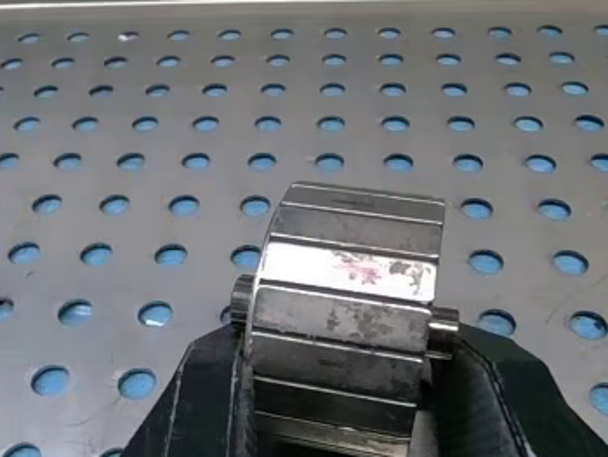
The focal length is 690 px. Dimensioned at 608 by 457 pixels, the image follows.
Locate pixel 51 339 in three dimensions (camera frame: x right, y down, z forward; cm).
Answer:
(-4.4, 1.9, 11.4)

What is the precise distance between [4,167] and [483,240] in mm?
106

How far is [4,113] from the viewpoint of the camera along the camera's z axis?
166 millimetres

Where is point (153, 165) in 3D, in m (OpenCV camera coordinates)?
(-0.033, -0.014, 0.150)

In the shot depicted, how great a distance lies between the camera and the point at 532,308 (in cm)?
11.9

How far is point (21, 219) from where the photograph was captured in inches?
5.40

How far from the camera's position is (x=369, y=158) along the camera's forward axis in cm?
15.2

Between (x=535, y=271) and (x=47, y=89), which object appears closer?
(x=535, y=271)

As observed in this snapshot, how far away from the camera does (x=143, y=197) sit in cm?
14.2

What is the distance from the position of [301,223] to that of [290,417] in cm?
2.7

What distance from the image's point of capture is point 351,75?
176 millimetres

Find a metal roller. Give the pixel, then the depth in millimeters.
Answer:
(350, 268), 93 millimeters

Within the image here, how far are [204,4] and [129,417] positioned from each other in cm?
14.2

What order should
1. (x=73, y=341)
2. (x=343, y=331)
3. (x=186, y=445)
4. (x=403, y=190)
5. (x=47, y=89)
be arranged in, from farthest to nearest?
(x=47, y=89), (x=403, y=190), (x=73, y=341), (x=343, y=331), (x=186, y=445)

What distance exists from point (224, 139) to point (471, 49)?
0.240ft

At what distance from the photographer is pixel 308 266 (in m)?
0.094

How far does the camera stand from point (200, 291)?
12.3cm

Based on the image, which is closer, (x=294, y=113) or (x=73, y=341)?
(x=73, y=341)
